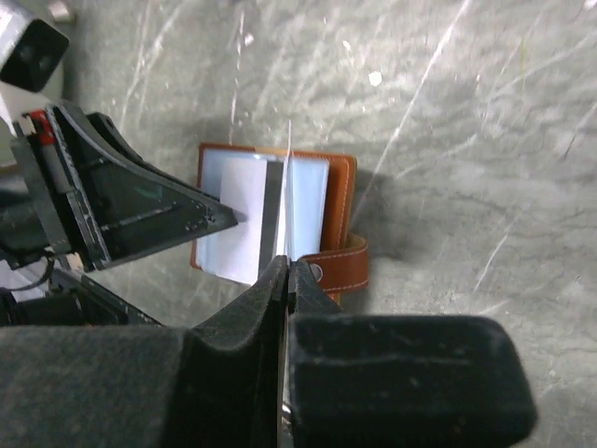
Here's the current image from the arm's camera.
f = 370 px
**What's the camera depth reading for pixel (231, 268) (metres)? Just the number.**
0.262

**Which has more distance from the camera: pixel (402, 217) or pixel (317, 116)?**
pixel (317, 116)

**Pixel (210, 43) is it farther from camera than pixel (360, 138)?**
Yes.

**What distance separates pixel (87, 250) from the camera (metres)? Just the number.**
0.216

